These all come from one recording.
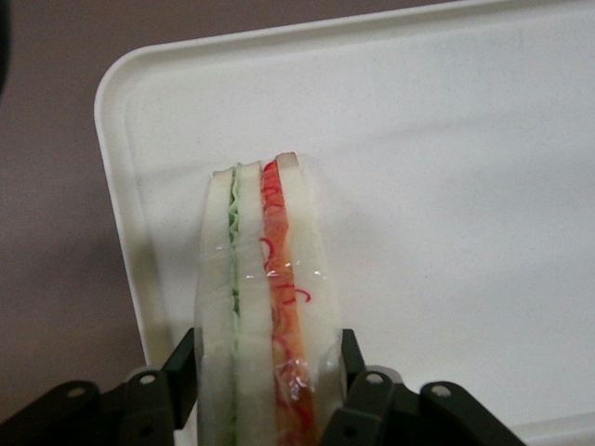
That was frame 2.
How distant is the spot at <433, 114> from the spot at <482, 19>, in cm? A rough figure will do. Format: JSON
{"estimate_cm": 6}
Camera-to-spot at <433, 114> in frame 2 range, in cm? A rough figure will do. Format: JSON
{"estimate_cm": 20}
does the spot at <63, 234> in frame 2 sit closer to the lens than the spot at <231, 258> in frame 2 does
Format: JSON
{"estimate": false}
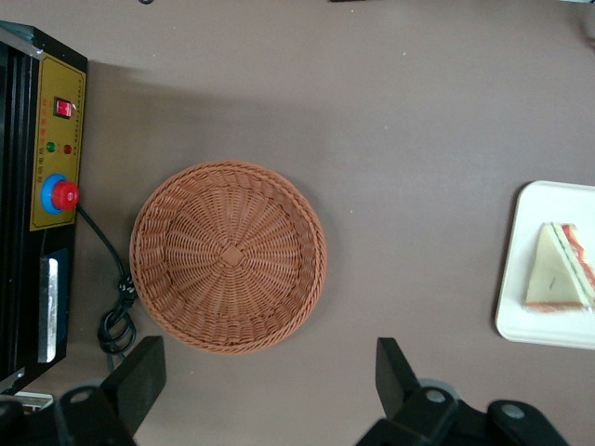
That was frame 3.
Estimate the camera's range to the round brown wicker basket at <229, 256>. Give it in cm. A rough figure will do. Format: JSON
{"estimate_cm": 57}
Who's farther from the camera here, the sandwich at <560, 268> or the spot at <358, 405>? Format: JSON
{"estimate": "spot at <358, 405>"}
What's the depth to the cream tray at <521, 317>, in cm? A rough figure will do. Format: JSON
{"estimate_cm": 60}
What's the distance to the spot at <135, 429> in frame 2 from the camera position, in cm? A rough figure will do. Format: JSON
{"estimate_cm": 8}
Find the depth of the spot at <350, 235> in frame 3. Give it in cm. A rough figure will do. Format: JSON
{"estimate_cm": 58}
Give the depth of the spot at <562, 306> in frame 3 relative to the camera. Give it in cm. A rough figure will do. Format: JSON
{"estimate_cm": 52}
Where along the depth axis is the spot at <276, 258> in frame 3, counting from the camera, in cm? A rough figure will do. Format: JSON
{"estimate_cm": 57}
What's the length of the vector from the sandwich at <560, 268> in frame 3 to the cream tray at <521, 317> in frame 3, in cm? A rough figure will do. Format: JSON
{"estimate_cm": 11}
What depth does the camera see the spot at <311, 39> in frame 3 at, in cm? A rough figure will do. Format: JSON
{"estimate_cm": 55}
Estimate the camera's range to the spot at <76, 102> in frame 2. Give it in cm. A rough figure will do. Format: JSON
{"estimate_cm": 19}
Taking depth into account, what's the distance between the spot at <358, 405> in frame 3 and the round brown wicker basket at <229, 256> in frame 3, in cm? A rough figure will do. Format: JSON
{"estimate_cm": 34}
